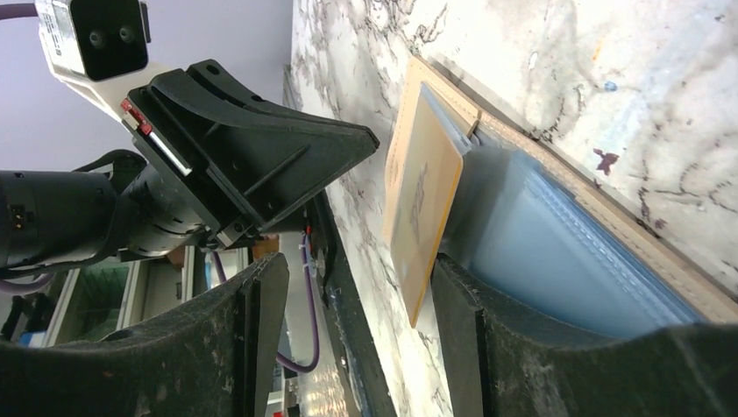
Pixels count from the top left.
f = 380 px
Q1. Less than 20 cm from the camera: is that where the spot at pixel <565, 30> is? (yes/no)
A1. yes

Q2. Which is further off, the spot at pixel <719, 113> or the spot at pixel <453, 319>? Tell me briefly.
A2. I think the spot at pixel <453, 319>.

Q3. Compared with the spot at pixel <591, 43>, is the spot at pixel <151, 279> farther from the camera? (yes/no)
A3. yes

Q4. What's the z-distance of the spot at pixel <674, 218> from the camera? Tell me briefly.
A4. Somewhere near 7.6 cm.

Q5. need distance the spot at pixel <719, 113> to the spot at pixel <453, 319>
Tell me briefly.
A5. Estimated: 7.2 cm.

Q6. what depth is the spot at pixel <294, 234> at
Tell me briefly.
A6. It's 57.9 cm away.

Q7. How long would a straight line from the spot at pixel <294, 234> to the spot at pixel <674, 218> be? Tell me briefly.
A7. Estimated: 53.4 cm.

